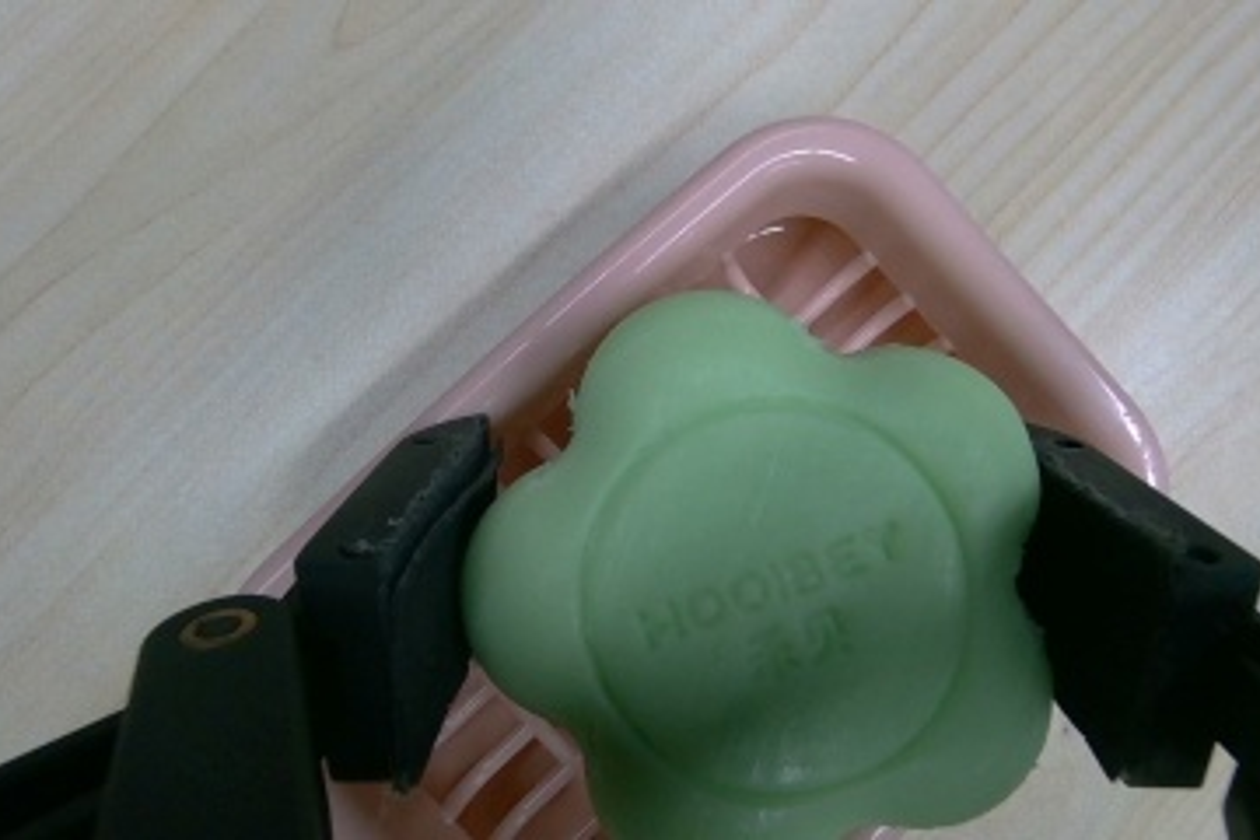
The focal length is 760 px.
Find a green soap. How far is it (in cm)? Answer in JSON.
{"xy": [743, 607], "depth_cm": 7.3}
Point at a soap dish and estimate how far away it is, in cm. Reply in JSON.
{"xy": [813, 222], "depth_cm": 12.4}
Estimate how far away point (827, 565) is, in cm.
7.4
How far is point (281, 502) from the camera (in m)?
0.129
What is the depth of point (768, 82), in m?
0.135
